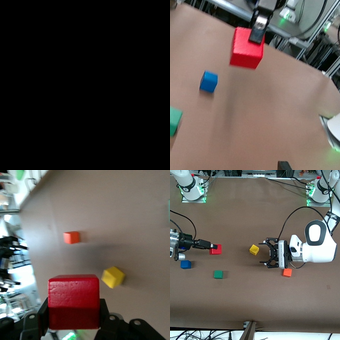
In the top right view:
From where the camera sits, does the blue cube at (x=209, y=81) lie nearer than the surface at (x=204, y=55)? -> yep
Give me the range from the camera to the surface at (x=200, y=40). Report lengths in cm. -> 98.5 centimetres
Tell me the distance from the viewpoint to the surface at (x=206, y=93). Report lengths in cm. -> 68.7 centimetres
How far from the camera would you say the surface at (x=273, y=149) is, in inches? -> 25.3 inches
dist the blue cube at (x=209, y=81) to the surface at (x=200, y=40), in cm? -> 39.2 centimetres
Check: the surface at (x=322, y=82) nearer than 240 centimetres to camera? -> yep
